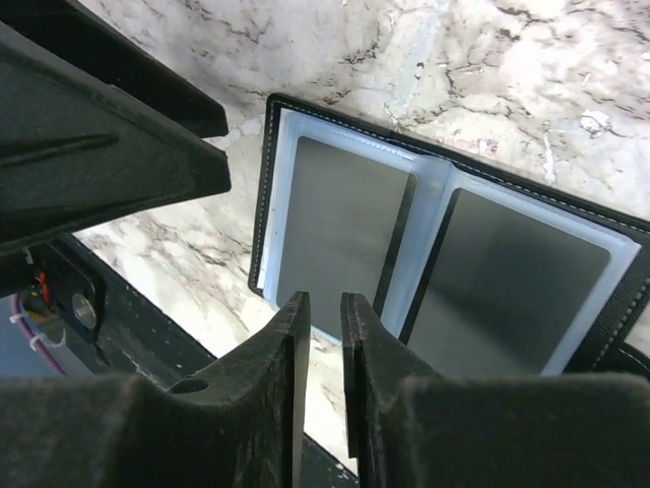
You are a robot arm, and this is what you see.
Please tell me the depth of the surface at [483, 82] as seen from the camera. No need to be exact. Maybe 15 cm.
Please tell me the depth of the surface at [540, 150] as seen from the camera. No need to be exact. Maybe 14 cm.
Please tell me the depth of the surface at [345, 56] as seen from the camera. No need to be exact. Maybe 17 cm.
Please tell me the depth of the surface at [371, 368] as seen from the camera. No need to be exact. Maybe 8 cm.
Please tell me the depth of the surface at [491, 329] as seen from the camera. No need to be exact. Maybe 16 cm.
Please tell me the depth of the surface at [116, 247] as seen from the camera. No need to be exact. Maybe 31 cm.
